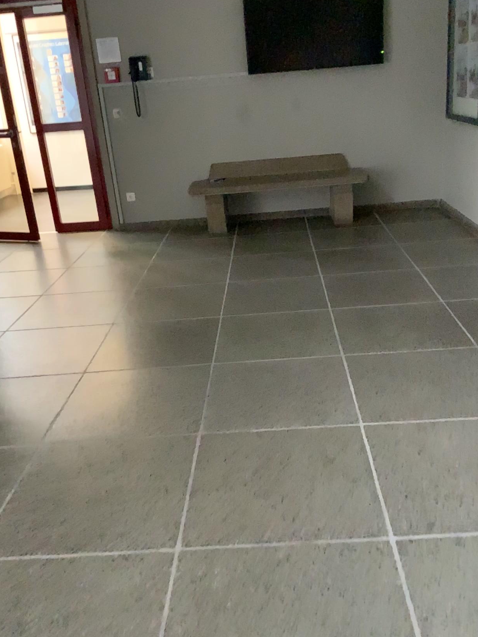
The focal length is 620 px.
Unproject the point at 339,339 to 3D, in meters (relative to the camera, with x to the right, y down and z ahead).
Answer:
(0.56, 0.12, 3.44)

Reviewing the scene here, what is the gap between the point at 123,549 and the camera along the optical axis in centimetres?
205

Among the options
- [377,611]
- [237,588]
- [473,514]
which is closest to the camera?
[377,611]

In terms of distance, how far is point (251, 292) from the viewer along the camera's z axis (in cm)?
429

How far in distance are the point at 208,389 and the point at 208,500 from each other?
0.85 meters

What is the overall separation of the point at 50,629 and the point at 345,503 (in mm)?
1000

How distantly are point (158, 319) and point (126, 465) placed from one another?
159cm

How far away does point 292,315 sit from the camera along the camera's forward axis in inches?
151

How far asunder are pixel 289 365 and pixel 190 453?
0.87 metres

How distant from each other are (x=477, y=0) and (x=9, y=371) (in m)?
4.17

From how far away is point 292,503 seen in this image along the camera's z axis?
2185 mm

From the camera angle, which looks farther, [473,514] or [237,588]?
[473,514]

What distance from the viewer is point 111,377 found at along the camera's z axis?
325 centimetres

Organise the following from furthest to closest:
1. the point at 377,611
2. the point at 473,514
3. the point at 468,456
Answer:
the point at 468,456 → the point at 473,514 → the point at 377,611

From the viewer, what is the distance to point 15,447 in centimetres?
270

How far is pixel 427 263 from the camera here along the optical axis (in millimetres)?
4544

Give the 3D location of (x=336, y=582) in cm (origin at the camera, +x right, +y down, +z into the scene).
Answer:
(29, 77, 183)

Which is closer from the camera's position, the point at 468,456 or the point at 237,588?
the point at 237,588

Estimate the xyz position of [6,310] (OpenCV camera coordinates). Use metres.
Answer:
(-1.63, -0.06, 4.39)

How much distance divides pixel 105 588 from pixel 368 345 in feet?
6.33

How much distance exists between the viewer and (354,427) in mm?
2603

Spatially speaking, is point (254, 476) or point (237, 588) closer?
point (237, 588)

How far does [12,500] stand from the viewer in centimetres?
234
